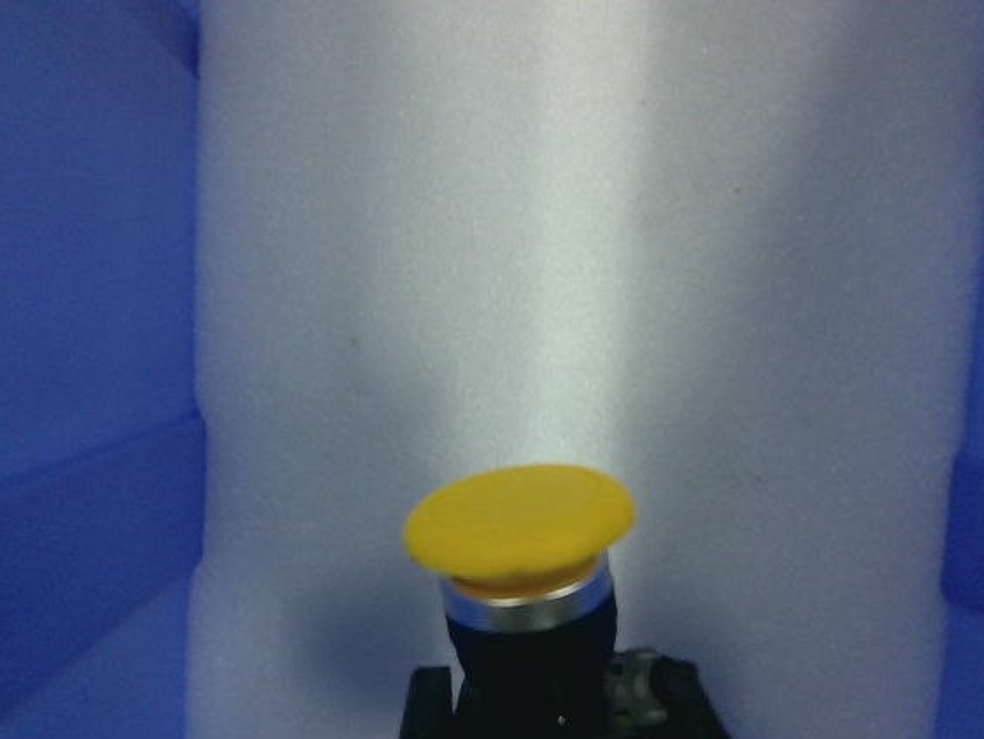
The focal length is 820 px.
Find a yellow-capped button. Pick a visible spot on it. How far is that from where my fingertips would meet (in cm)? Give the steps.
Where the fingertips would meet: pixel (551, 715), depth ≈ 16.0 cm
Yellow-capped button: pixel (520, 527), depth ≈ 14.4 cm
Forward = object depth - fingertip depth = 14.4 - 16.0 = -1.6 cm
Right of the fingertips ≈ -0.7 cm
Down from the fingertips ≈ -3.9 cm
Total distance = sqrt(forward^2 + right^2 + down^2) = sqrt((-1.6)^2 + (-0.7)^2 + (-3.9)^2) = 4.3 cm
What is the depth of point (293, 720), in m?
0.194
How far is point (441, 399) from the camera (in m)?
0.188
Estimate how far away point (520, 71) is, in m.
0.182
